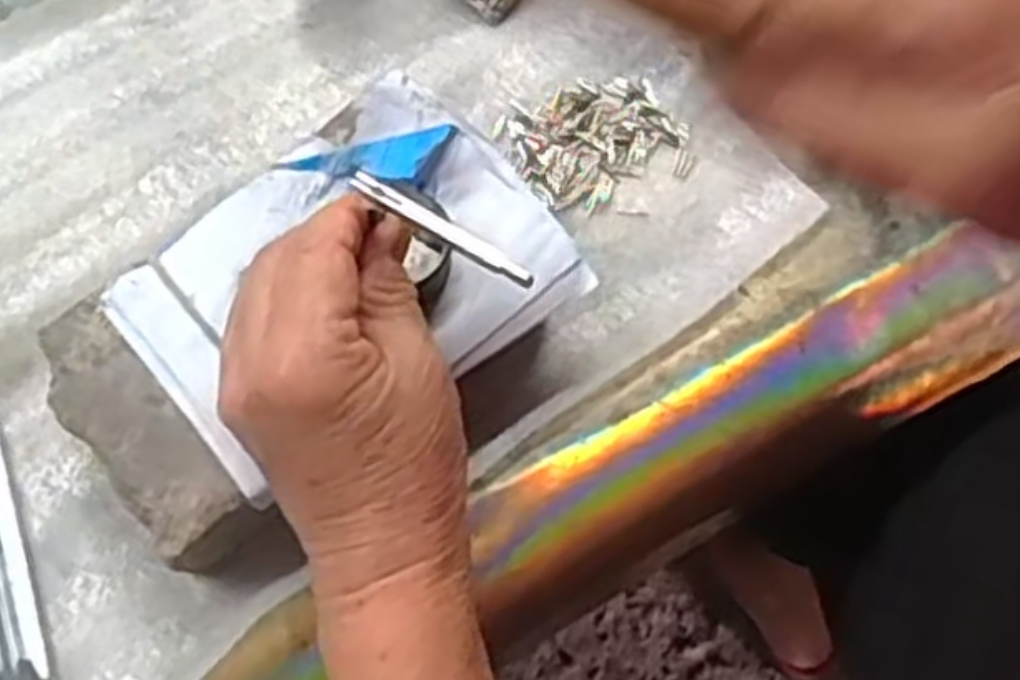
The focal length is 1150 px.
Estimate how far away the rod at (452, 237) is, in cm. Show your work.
Endpoints: (354, 171), (530, 290)
True span ~ 6.0 cm
Span in pixels = sqrt((530 - 354)**2 + (290 - 171)**2) = 212 px
Distance = focal length * true span / span in pixels = 1150 * 6.0 / 212 = 32.5 cm
